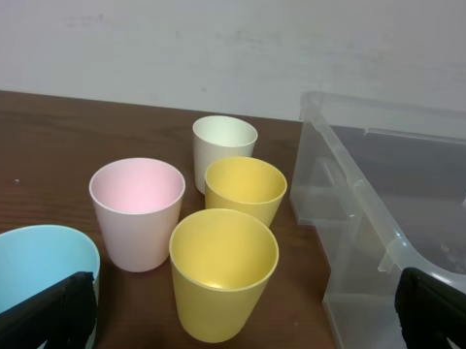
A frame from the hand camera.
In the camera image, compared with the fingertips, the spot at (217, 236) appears higher.
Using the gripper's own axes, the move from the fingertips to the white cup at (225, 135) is 18 mm left, 55 mm down and 301 mm forward.
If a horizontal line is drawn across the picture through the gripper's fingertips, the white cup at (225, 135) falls above it.
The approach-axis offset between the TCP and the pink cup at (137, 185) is 189 mm.
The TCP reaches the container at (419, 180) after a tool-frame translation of 254 mm right, 130 mm down and 324 mm forward.
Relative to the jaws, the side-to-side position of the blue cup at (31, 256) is 138 mm left.
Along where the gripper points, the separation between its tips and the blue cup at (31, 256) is 92 mm.
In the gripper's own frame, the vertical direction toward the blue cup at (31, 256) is down.
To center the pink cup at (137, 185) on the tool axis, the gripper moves 95 mm left and 66 mm down.
